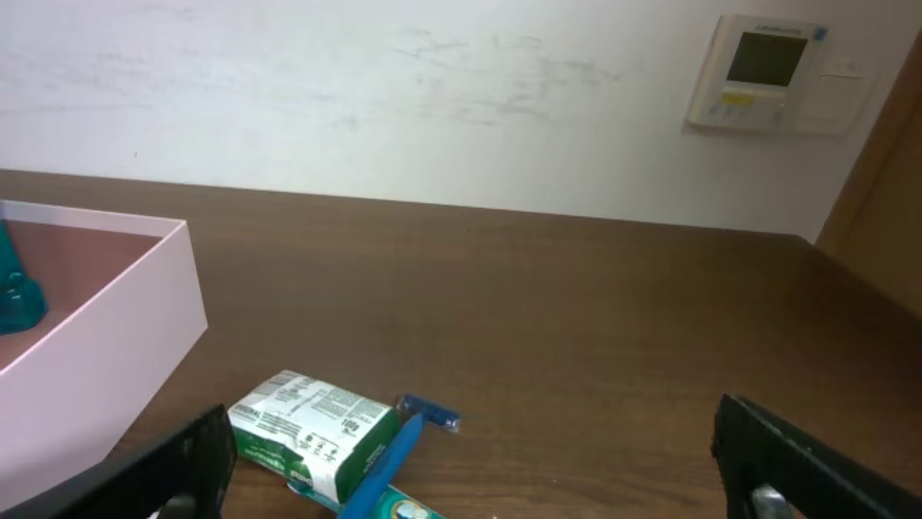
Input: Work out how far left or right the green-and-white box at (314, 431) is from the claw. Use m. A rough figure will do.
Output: 0.08 meters to the left, approximately.
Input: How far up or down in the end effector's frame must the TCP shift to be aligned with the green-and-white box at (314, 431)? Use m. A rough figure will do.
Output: Move 0.12 meters down.
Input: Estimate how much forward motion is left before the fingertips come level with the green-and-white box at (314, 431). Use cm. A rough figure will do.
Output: It's 11 centimeters.
